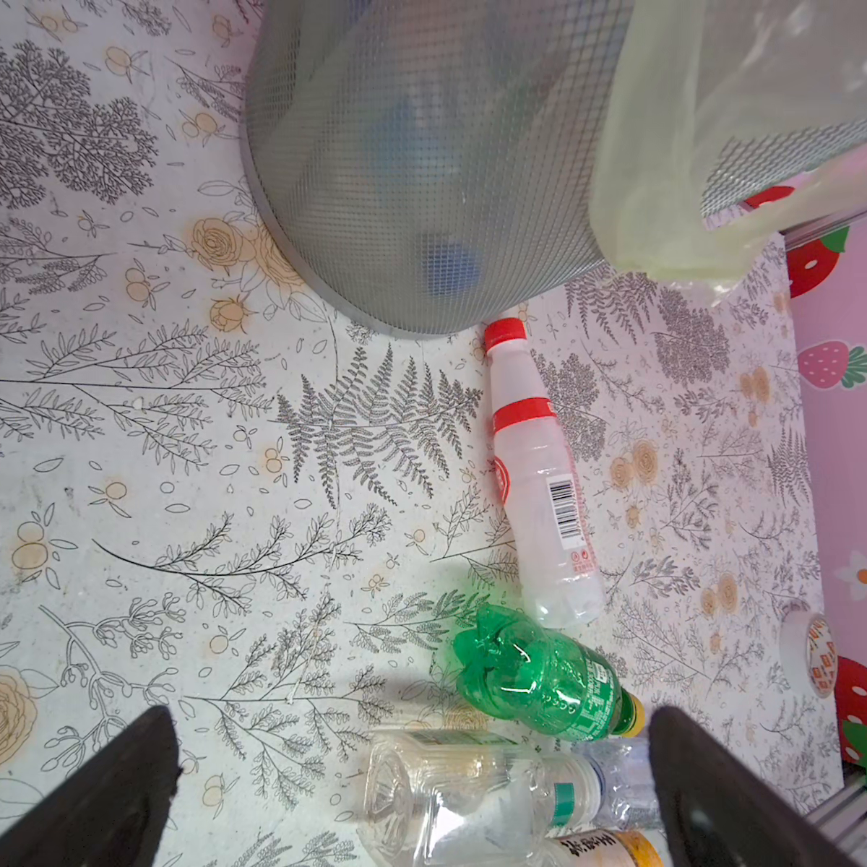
Q1. To keep clear of the green yellow-capped bottle at pixel (535, 678), which way should the gripper head, left or right, from the camera's view?
[a] left
[b] right
A1. [a]

Q2. In the camera's view, shifting the gripper which way, left or right, would widen the sideways gap to the green yellow-capped bottle at pixel (535, 678)?
[a] left
[b] right
A2. [a]

